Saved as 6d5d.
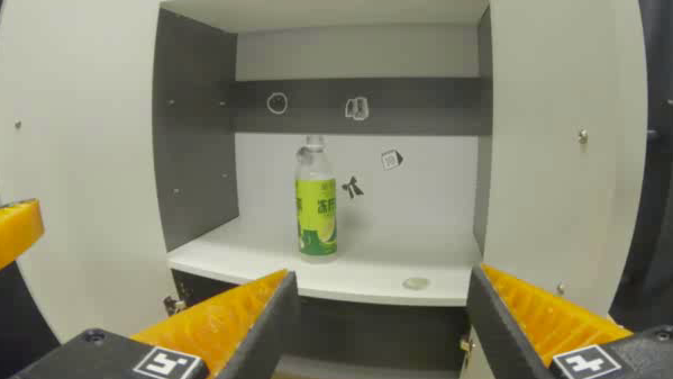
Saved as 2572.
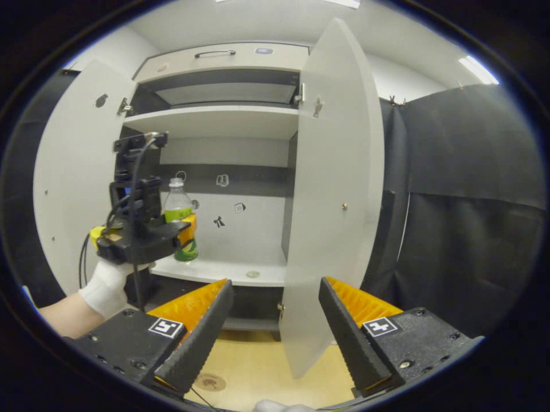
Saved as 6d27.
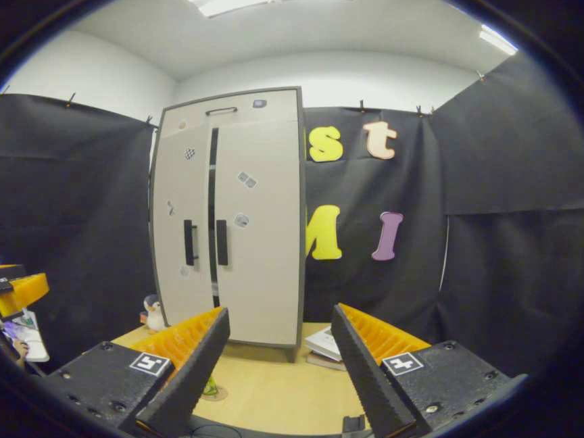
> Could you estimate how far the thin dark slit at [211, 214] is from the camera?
approximately 61.7cm
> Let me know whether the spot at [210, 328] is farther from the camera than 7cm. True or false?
true
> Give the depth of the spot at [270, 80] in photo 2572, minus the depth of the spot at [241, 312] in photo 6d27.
-18.6cm
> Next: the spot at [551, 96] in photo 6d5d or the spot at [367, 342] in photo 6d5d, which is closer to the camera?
the spot at [551, 96] in photo 6d5d
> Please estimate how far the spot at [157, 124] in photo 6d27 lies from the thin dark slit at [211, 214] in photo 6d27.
approximately 139.4cm
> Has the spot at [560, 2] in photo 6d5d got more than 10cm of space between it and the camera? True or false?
true
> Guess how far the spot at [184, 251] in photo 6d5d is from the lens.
approximately 56.7cm
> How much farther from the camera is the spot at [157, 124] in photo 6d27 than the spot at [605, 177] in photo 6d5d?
119.8cm
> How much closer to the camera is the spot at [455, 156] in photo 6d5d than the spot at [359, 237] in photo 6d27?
46.8cm
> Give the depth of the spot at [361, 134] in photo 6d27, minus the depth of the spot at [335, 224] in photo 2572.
89.3cm
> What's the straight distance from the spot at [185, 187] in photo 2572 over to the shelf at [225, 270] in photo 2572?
approximately 35.4cm
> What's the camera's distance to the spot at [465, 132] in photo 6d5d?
approximately 59.1cm
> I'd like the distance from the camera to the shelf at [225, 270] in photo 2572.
approximately 46.6cm
